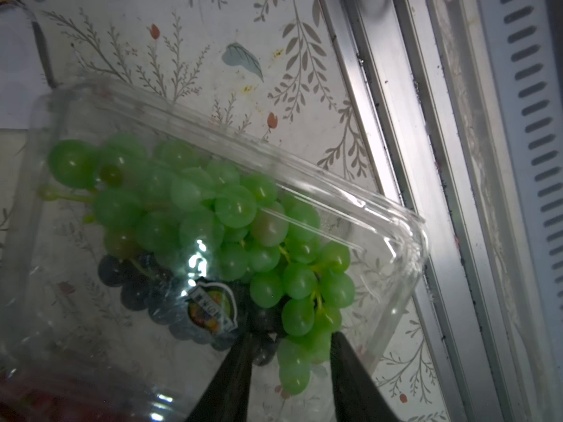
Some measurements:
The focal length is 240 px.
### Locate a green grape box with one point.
207,227

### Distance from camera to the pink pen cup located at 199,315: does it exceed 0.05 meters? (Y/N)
I can't spot any pink pen cup.

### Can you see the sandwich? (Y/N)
N

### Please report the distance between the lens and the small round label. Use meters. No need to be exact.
0.12 meters

